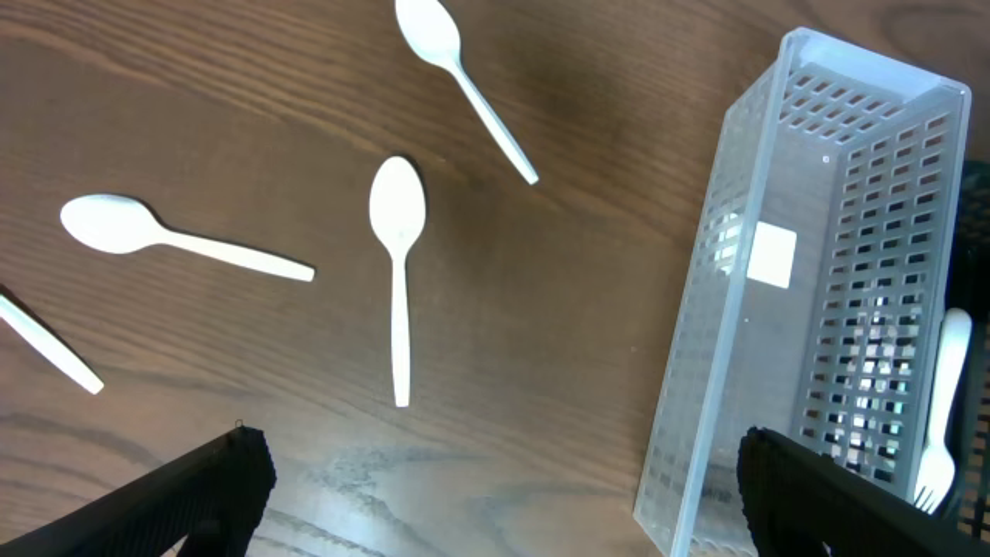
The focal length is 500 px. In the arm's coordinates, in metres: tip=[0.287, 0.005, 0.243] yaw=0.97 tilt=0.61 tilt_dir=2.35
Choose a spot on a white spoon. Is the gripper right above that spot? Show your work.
White spoon: at (396, 208)
Going straight down, the gripper lands at: (447, 381)
Offset right in the picture ≈ -0.039 m
Offset up in the picture ≈ 0.119 m
Picture right, in the arm's axes = (cos(yaw), sin(yaw)) = (cos(0.97), sin(0.97)) = (0.565, 0.825)
Picture up, in the arm's axes = (-sin(yaw), cos(yaw)) = (-0.825, 0.565)
Move = offset right × picture right + offset up × picture up = -0.039 × (0.565, 0.825) + 0.119 × (-0.825, 0.565) = (-0.120, 0.035) m
New position = tip + move = (0.287, 0.005) + (-0.120, 0.035) = (0.167, 0.040) m
Distance to move = √((-0.120)² + 0.035²) = 0.125 m
Lined up (within 0.02 m)? 0.125 ≥ 0.02, so no
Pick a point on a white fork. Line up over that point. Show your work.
White fork: at (936, 472)
Going straight down, the gripper lands at: (447, 381)
Offset right in the picture ≈ 0.355 m
Offset up in the picture ≈ -0.062 m
Picture right, in the arm's axes = (cos(yaw), sin(yaw)) = (cos(0.97), sin(0.97)) = (0.565, 0.825)
Picture up, in the arm's axes = (-sin(yaw), cos(yaw)) = (-0.825, 0.565)
Move = offset right × picture right + offset up × picture up = 0.355 × (0.565, 0.825) + (-0.062) × (-0.825, 0.565) = (0.252, 0.258) m
New position = tip + move = (0.287, 0.005) + (0.252, 0.258) = (0.539, 0.263) m
Distance to move = √(0.252² + 0.258²) = 0.361 m
Lined up to begin with (within 0.02 m)? 0.361 ≥ 0.02, so no
